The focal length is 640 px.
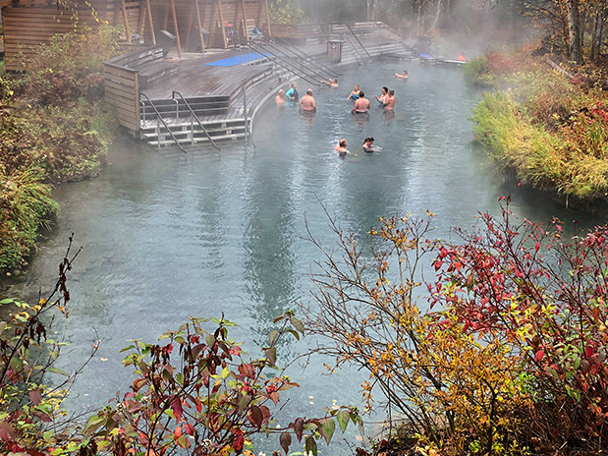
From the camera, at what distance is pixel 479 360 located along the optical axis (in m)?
4.74

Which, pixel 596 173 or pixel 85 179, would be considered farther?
pixel 85 179

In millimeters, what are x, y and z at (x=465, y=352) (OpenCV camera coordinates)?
(1227, 944, 4867)

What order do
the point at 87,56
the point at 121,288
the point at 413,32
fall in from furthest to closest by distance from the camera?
the point at 413,32
the point at 87,56
the point at 121,288

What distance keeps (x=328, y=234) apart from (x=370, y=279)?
2.60 m

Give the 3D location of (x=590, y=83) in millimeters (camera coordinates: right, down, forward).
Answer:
(8940, -4514, 19667)

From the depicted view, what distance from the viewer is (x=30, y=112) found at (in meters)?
18.9

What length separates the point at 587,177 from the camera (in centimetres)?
1367

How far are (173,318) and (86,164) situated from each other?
8.82 meters

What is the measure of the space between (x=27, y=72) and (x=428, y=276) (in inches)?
709

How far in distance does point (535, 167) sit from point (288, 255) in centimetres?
672

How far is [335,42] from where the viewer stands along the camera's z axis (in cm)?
3946

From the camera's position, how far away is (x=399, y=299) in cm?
605

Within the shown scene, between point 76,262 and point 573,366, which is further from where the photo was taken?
point 76,262

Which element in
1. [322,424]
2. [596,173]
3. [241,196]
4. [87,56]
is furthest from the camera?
[87,56]

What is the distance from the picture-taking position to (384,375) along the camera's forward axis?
5.18 m

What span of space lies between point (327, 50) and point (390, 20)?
20.6 meters

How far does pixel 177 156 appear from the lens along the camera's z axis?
19.9m

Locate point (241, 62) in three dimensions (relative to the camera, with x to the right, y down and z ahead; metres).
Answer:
(-2.97, -7.87, 30.50)

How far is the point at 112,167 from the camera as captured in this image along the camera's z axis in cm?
1836

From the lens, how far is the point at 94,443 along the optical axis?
3.68 metres

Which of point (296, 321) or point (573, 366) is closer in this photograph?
point (296, 321)

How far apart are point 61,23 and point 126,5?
11.3 feet
